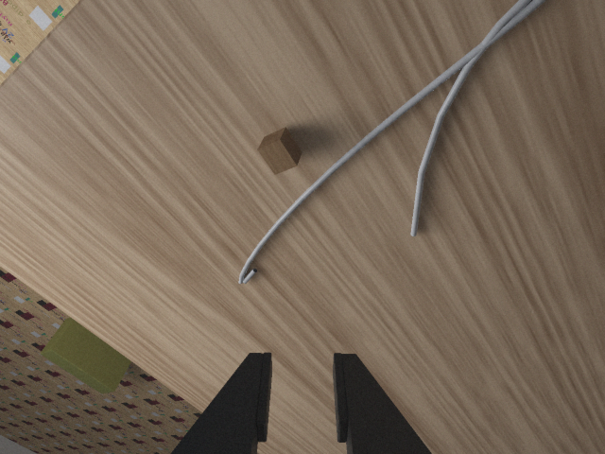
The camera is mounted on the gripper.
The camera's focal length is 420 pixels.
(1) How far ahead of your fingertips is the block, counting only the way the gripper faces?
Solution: That'd be 20.2 cm.
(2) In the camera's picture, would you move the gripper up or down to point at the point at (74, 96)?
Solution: Up, in the image.
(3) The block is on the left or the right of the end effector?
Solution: It's left for the block.
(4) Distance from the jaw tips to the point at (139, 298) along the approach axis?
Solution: About 30.2 cm along the axis.
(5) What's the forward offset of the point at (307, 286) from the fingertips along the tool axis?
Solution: Approximately 25.0 cm.
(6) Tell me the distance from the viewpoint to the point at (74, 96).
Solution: The depth is 33.4 cm.
